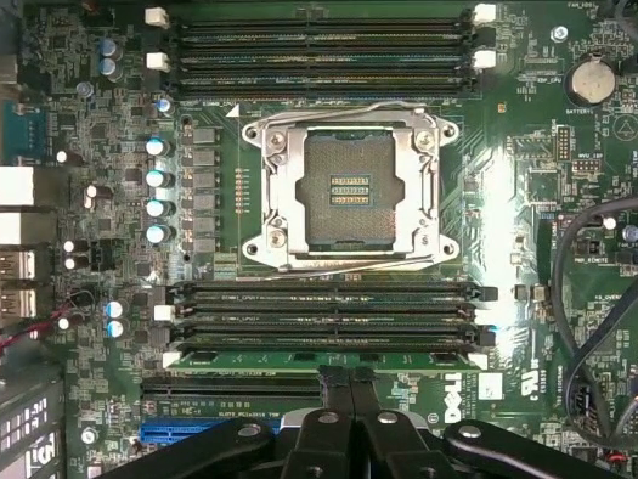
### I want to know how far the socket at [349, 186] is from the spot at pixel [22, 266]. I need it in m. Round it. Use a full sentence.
As the crow flies, the socket at [349, 186] to the spot at pixel [22, 266] is 0.16 m.

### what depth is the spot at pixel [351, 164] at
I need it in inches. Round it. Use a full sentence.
Measured from the camera, the spot at pixel [351, 164] is 9 in away.

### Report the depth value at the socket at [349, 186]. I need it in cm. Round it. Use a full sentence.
The range from the camera to the socket at [349, 186] is 23 cm.

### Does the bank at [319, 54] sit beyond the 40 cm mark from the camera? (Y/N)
N

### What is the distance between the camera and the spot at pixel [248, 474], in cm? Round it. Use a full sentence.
From where the picture was taken, the spot at pixel [248, 474] is about 9 cm away.

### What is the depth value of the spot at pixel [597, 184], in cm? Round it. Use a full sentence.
From where the picture was taken, the spot at pixel [597, 184] is about 22 cm away.

